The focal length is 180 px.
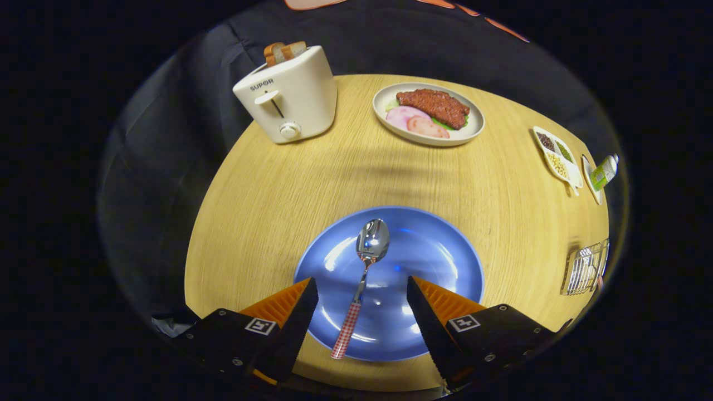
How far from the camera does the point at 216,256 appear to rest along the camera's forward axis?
0.814 feet

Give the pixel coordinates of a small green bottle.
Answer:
(604,170)

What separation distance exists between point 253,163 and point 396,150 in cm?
27.2

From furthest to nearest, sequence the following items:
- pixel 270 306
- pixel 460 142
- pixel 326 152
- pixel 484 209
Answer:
pixel 326 152
pixel 460 142
pixel 484 209
pixel 270 306

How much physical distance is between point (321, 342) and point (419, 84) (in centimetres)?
53.9

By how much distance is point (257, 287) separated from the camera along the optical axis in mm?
221

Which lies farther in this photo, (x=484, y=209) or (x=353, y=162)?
(x=353, y=162)

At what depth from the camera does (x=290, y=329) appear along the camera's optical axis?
2.98 inches

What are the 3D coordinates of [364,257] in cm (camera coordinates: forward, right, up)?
(20.4, 0.3, -6.5)

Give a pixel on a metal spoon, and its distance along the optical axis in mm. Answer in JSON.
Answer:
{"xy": [365, 267], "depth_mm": 204}

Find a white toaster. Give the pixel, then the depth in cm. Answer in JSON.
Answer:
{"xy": [289, 94], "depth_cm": 18.4}

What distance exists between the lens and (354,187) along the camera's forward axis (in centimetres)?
25.5

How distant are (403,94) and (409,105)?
1.52 inches

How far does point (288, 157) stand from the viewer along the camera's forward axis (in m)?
0.30

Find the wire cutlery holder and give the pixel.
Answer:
(585, 270)

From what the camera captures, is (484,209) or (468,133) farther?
(468,133)

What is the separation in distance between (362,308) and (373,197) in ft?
0.54

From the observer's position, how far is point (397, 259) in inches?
8.00

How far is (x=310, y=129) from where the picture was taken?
269 millimetres

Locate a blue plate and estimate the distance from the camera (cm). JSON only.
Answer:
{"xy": [434, 261], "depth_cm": 19.3}

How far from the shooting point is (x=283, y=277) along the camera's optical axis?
0.22 m

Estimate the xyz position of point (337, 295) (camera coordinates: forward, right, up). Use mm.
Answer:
(196, -29, -121)
